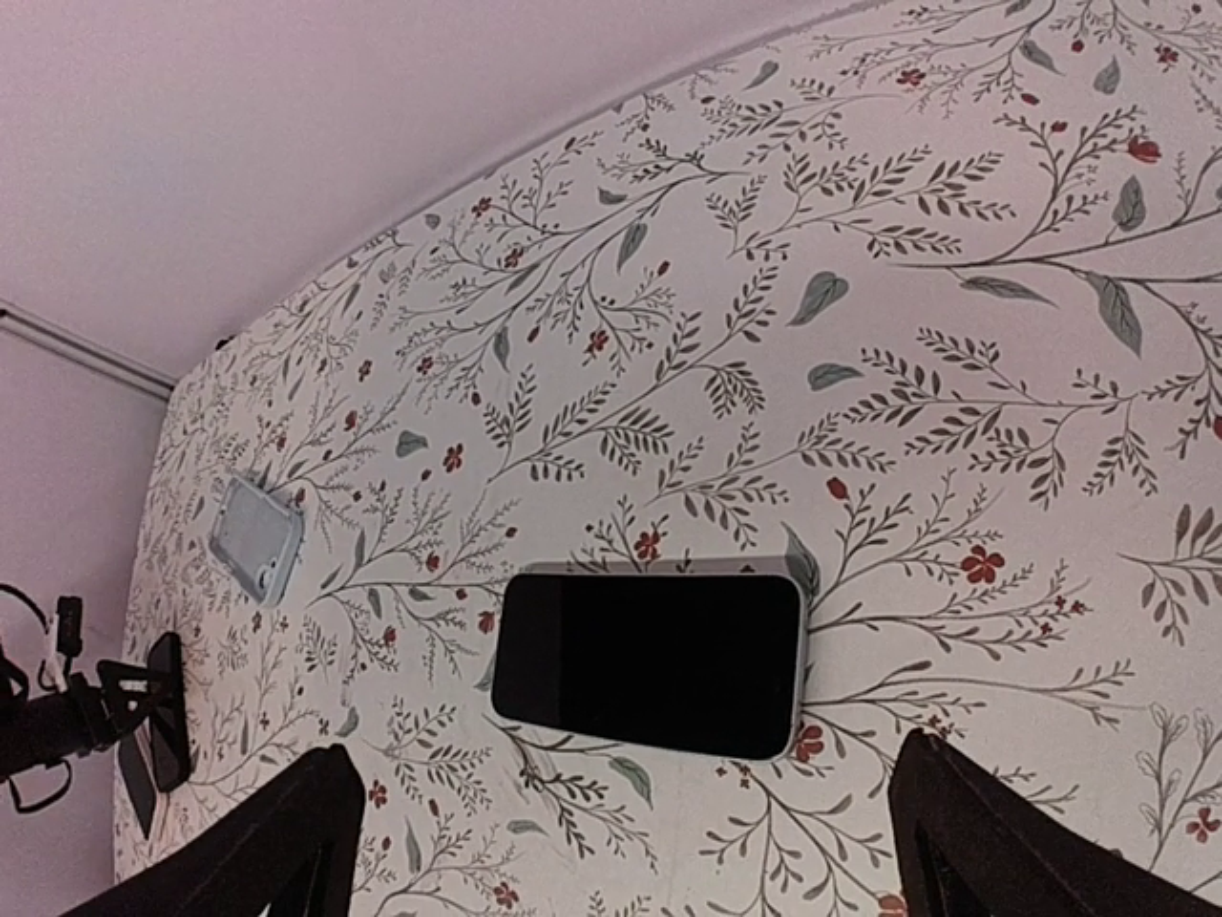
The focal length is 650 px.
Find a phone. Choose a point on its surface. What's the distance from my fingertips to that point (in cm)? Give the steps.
Where the fingertips would meet: pixel (623, 789), depth ≈ 9.3 cm
Phone: pixel (684, 663), depth ≈ 24.1 cm
Ahead = object depth - fingertip depth = 24.1 - 9.3 = 14.8 cm
Right of the fingertips ≈ 2.5 cm
Down from the fingertips ≈ 2.7 cm
Total distance = √(ahead² + right² + down²) = √(14.8² + 2.5² + 2.7²) = 15.3 cm
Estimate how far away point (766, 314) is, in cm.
28.2
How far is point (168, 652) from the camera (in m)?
0.504
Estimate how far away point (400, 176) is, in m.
0.483
